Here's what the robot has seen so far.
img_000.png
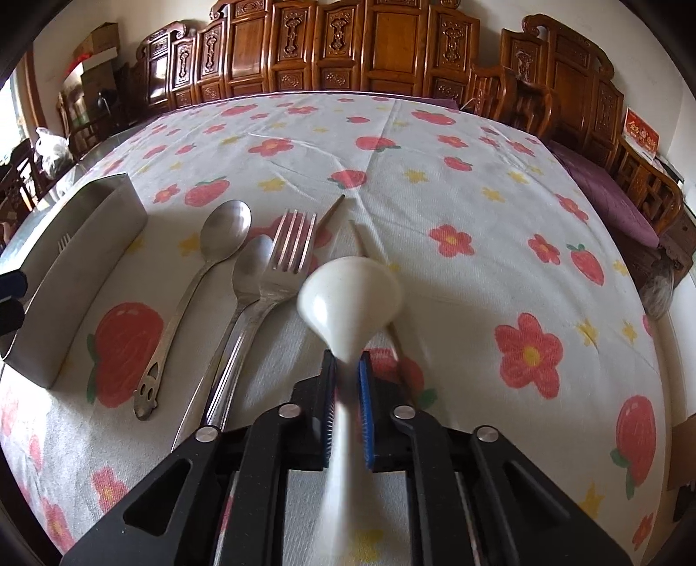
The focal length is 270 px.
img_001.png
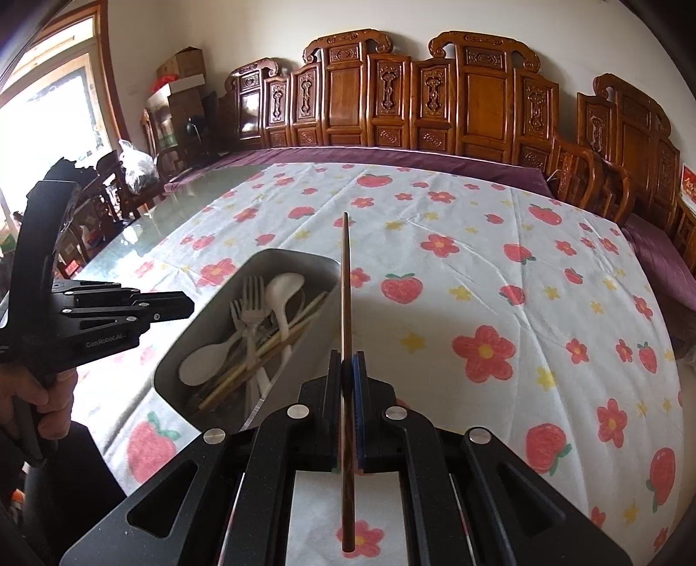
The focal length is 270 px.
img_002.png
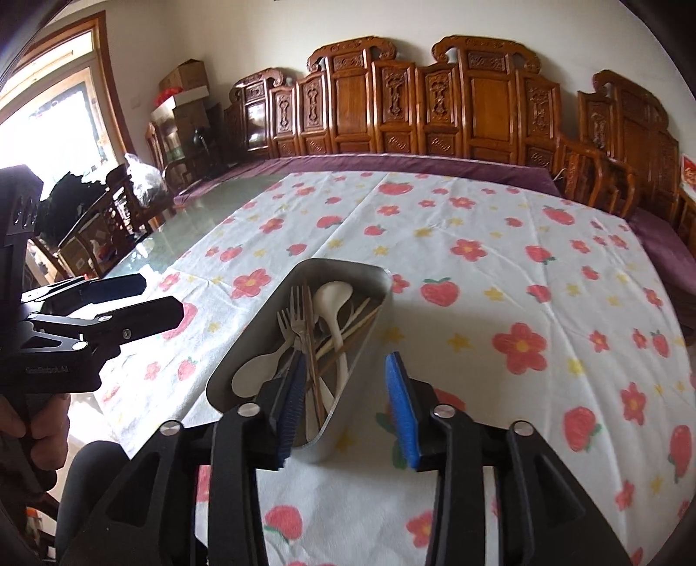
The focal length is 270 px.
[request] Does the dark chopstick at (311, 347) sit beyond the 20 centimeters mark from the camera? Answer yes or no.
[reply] yes
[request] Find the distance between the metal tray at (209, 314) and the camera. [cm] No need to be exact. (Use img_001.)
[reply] 26 centimeters
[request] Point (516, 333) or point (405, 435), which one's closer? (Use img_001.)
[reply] point (405, 435)
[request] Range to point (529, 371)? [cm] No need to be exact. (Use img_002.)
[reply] 22 centimeters
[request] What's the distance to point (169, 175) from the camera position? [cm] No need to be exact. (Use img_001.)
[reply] 136 centimeters
